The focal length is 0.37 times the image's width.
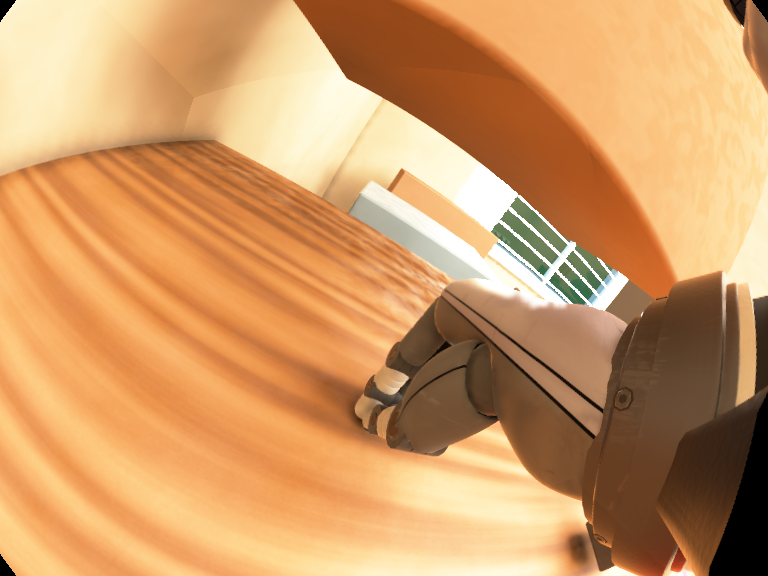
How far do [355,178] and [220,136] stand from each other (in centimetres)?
193.6

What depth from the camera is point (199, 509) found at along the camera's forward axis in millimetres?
70

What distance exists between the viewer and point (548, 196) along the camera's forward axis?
298 mm

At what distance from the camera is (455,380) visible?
7.4cm

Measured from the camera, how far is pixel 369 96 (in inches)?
58.09

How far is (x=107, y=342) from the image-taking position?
0.303 feet

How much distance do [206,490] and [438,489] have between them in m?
0.13

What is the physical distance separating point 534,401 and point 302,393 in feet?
0.45

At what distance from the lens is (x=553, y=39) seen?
0.09 m

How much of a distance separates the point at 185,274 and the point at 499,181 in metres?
2.55

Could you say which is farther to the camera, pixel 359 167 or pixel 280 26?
pixel 359 167

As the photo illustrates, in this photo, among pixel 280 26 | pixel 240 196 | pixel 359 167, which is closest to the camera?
pixel 240 196

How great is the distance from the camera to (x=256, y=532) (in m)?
0.08

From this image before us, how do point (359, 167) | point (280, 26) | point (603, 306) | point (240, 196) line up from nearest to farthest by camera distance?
point (240, 196)
point (280, 26)
point (359, 167)
point (603, 306)

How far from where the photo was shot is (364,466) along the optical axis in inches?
5.28

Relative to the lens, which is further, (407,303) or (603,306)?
(603,306)

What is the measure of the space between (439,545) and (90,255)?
27.9 cm

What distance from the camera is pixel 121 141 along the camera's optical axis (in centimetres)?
21.5

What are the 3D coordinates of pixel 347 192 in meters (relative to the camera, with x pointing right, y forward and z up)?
(-0.317, 2.336, 0.829)

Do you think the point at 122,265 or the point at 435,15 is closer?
the point at 435,15

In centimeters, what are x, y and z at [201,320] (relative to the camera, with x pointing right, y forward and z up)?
(-11.2, 14.7, -2.0)

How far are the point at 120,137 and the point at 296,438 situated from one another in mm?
408

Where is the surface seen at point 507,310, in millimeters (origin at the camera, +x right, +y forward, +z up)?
(35, 74, -6)
